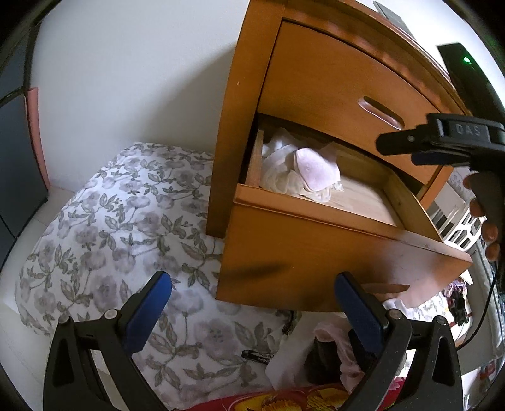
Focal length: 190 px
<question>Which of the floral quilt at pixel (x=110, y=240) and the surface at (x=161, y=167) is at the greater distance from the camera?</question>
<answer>the surface at (x=161, y=167)</answer>
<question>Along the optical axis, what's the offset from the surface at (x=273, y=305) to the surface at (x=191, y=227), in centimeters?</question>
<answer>21.9 centimetres</answer>
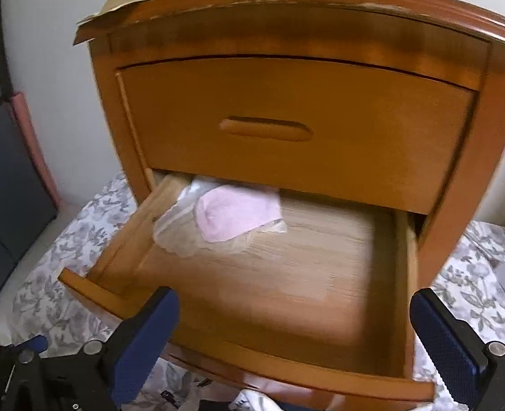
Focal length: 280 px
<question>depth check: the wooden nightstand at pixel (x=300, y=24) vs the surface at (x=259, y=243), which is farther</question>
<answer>the surface at (x=259, y=243)</answer>
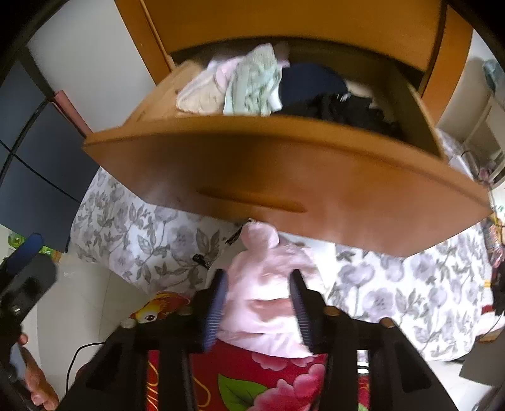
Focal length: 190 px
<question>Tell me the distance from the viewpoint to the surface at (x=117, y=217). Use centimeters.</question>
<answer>42.7 centimetres</answer>
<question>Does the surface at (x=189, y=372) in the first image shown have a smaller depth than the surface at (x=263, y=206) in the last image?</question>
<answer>no</answer>
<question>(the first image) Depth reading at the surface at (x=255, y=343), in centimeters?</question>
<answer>27.1 centimetres</answer>
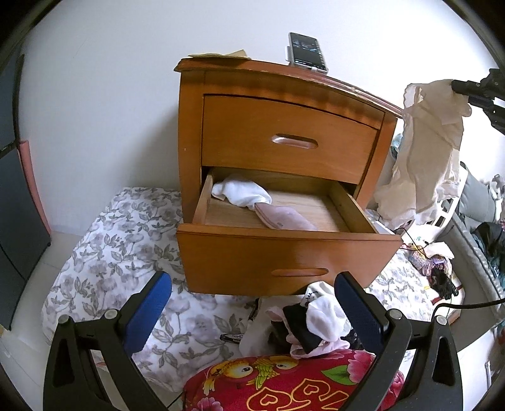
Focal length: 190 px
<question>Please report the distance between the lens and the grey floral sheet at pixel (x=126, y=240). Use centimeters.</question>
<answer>53.2 centimetres</answer>
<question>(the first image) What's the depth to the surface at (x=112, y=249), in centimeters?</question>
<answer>31.6 centimetres</answer>
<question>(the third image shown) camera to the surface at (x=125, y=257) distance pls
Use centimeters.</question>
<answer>38.1 centimetres</answer>
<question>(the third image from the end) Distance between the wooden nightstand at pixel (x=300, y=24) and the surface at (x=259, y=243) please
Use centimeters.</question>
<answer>28.5 centimetres</answer>
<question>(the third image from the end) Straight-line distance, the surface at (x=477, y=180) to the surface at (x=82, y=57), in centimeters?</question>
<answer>107.8 centimetres</answer>
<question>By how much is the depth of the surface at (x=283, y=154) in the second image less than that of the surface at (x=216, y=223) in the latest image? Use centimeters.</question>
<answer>11.4 centimetres</answer>
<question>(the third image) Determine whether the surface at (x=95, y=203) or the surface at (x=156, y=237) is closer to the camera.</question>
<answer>the surface at (x=156, y=237)</answer>
